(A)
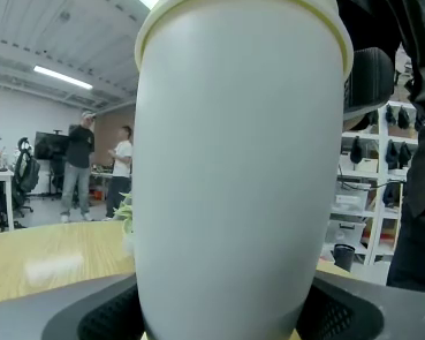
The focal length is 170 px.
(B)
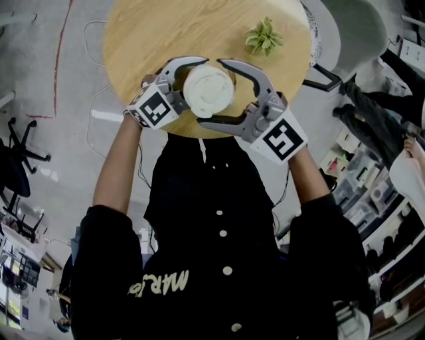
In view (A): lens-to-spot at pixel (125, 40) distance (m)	2.3
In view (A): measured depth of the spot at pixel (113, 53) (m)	2.6
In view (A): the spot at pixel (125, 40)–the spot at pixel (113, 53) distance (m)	0.5
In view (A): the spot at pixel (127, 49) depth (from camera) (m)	2.6
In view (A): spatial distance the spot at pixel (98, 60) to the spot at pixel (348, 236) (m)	5.1
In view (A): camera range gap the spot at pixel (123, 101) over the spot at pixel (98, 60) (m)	1.5
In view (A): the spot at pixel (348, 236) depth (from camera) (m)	1.8
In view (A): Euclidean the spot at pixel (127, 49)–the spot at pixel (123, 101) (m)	2.0
